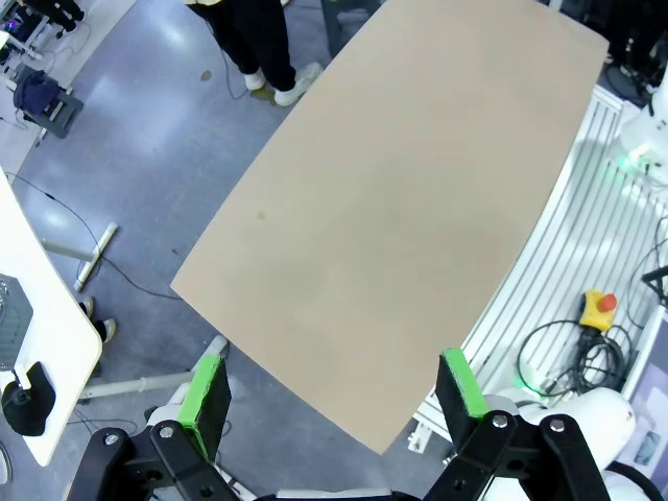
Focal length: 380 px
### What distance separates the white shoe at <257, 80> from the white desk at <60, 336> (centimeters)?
156.2 cm.

